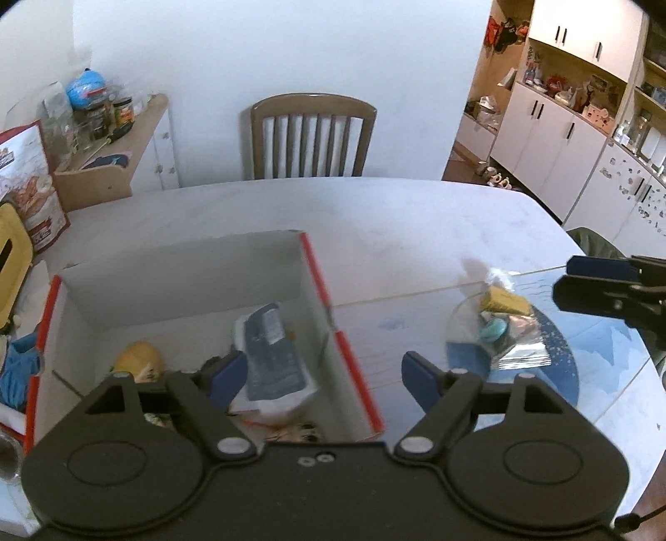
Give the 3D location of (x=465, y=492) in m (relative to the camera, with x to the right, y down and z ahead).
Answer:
(0.023, 0.037, 0.041)

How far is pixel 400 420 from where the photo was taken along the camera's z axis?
11.12 inches

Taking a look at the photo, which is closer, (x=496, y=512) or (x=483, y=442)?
(x=496, y=512)

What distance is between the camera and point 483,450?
0.053m

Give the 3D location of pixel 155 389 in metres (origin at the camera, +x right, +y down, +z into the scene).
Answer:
(-0.057, 0.034, 0.083)

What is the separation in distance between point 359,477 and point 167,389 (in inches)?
2.60

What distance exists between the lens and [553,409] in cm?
6.8

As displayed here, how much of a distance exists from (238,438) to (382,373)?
276 mm

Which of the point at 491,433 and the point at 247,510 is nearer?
the point at 247,510

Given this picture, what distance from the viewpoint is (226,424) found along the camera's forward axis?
0.066 metres

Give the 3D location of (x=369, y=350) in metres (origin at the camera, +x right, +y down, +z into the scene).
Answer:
(0.040, 0.075, 0.336)

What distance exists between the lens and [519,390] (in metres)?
0.078

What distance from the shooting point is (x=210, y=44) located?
480 millimetres

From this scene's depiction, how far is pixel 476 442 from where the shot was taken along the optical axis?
5.7 centimetres

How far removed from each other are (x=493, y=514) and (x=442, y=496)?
1.0 centimetres

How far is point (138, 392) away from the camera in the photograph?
0.254ft

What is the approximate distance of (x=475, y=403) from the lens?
8.2cm

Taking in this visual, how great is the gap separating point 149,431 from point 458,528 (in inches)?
2.61
